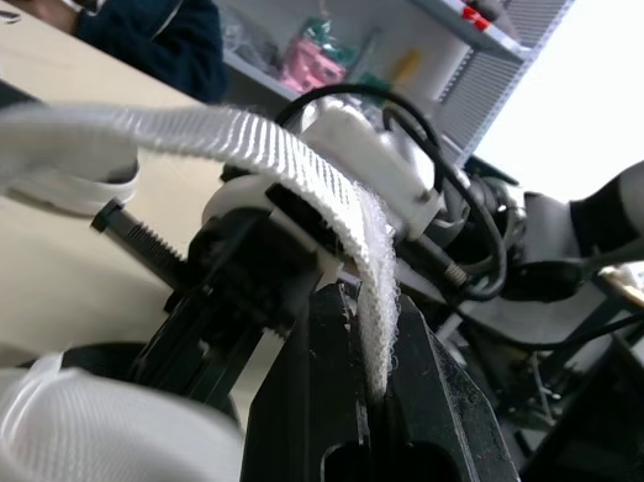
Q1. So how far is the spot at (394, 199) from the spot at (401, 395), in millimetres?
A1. 103 mm

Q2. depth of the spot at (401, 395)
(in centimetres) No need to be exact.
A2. 6 cm

